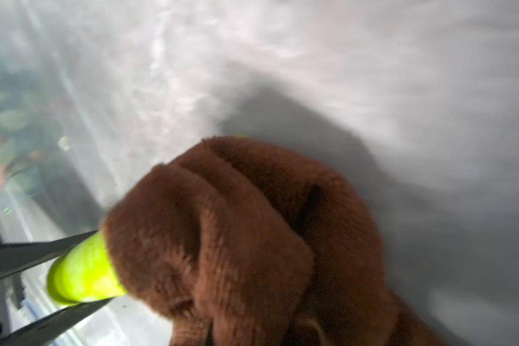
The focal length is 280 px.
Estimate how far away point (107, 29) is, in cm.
11.7
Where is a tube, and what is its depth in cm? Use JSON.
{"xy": [85, 273], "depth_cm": 13.5}
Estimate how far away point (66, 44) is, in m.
0.14
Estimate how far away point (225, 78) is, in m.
0.09
